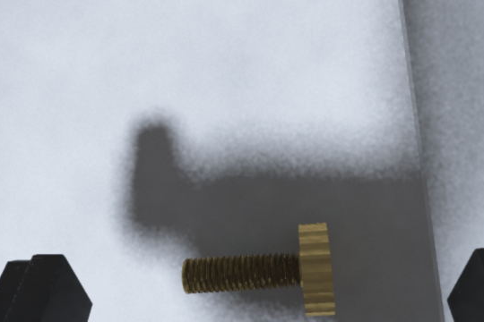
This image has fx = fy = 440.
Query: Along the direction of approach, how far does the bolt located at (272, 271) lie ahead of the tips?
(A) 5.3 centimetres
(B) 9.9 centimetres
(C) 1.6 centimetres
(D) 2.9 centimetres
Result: C
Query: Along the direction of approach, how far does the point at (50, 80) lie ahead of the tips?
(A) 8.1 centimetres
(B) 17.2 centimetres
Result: A
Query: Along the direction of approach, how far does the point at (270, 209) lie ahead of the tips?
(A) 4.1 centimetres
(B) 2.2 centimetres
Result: A
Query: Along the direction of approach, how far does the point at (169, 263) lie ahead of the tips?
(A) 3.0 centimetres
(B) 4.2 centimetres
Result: A
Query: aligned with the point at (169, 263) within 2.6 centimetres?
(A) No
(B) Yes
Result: A
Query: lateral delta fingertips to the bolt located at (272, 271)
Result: 0.2 centimetres to the right.
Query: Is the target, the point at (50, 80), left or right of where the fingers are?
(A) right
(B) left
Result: B
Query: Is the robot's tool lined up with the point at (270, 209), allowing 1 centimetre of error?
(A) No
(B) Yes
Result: A
